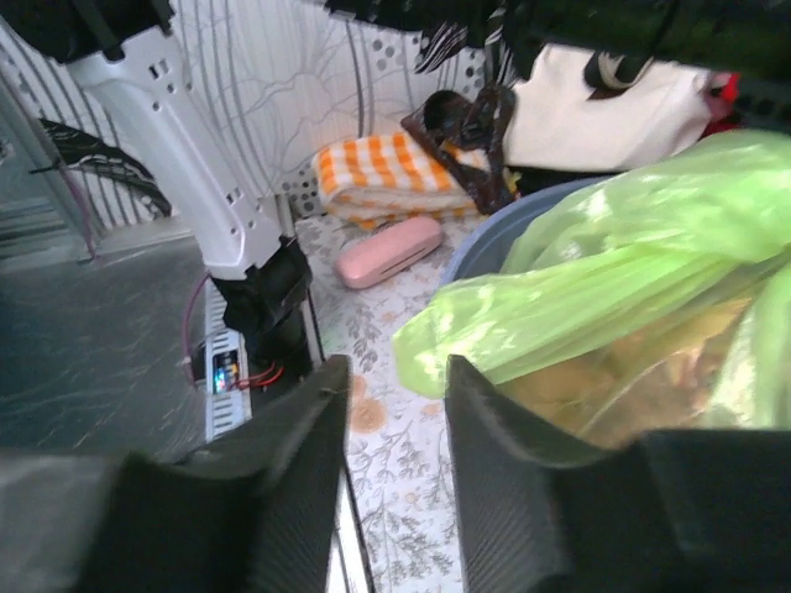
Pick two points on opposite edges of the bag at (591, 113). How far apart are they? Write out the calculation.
Actual size ≈ 25.0 cm
Opposite edges: (517, 102), (702, 131)
Size in the image = sqrt((702 - 517)^2 + (131 - 102)^2) = 187 px
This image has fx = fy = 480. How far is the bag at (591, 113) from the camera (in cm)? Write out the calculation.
Distance from the camera = focal length * actual size / size in the image = 480 * 25.0 / 187 = 64.2 cm
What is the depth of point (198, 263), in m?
0.67
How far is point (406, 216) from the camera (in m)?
0.70
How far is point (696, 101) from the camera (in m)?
0.54
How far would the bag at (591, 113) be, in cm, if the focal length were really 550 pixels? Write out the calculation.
Distance from the camera = focal length * actual size / size in the image = 550 * 25.0 / 187 = 73.5 cm
